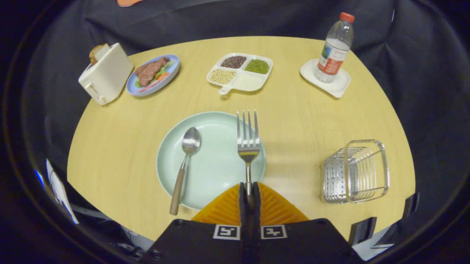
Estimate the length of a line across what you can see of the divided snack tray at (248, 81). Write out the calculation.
Real size ~ 18.3 cm
Edges: (206, 76), (272, 68)
Size in pixels = sqrt((272 - 206)**2 + (76 - 68)**2) = 66 px
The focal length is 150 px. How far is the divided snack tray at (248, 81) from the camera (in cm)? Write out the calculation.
Depth = focal length * real size / size in pixels = 150 * 18.3 / 66 = 41.6 cm
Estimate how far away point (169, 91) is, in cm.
38.2
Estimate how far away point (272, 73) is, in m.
0.418
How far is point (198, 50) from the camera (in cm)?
52.0
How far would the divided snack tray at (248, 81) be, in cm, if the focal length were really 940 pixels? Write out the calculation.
Depth = focal length * real size / size in pixels = 940 * 18.3 / 66 = 260.6 cm
